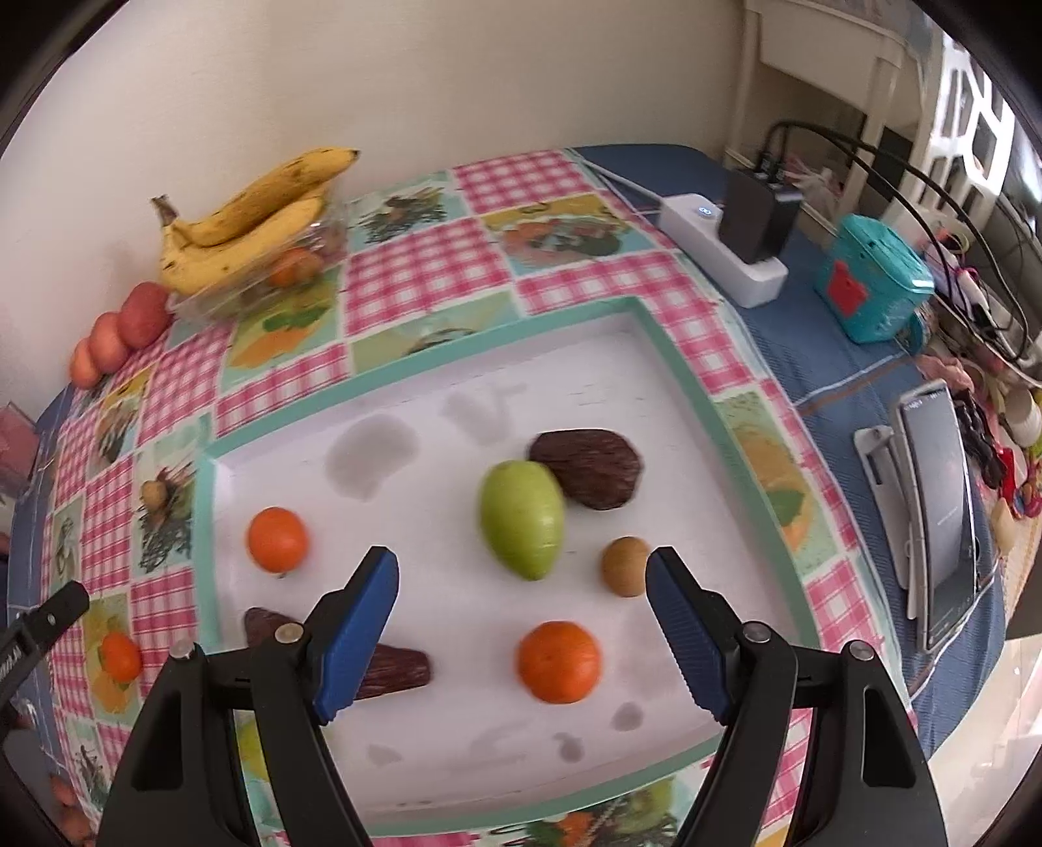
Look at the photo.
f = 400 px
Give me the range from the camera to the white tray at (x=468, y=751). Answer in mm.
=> 145 mm
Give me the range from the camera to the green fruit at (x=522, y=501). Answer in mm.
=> 160 mm
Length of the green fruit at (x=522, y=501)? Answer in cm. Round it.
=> 5 cm
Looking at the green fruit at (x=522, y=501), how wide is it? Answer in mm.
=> 35 mm
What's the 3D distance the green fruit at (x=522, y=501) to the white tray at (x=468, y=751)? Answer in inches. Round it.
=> 5 in
